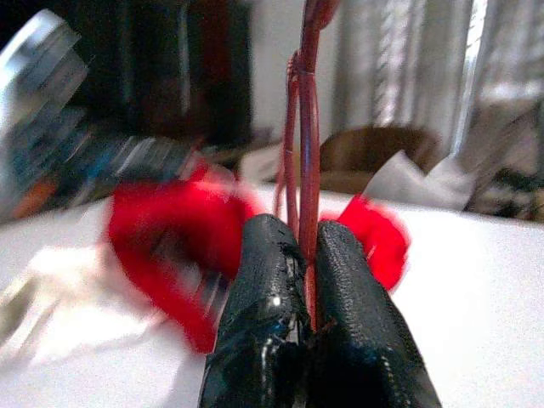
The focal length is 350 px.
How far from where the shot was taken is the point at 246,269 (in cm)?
7.0

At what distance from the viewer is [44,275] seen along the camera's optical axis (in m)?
0.39

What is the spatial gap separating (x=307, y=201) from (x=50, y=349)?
0.38m

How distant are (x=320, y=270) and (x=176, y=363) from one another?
12.00 inches

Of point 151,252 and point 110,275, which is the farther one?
point 110,275

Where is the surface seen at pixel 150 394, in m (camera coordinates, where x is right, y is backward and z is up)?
(-0.103, -0.295, -0.165)

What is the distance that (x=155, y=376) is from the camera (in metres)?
0.31

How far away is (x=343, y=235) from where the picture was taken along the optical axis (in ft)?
0.27

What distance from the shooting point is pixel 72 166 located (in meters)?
0.21

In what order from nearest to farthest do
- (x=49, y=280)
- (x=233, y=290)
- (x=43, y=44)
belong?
(x=233, y=290)
(x=43, y=44)
(x=49, y=280)

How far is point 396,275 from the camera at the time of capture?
1.506ft

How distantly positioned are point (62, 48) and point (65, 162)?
68 mm

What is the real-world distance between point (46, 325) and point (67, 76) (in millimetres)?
274

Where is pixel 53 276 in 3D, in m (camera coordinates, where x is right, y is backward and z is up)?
(-0.248, -0.395, -0.085)

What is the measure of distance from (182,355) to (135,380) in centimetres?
4.5

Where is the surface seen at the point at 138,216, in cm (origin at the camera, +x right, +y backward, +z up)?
(-8.4, -21.8, -0.9)

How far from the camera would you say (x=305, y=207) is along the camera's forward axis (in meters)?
0.08

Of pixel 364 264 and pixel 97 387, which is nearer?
pixel 364 264

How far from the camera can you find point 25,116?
19.6 cm

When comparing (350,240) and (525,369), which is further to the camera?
(525,369)

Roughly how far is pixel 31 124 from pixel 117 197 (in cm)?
6.2

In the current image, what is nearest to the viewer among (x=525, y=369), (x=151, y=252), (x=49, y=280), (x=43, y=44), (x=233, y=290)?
(x=233, y=290)

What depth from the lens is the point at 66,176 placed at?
0.21 m
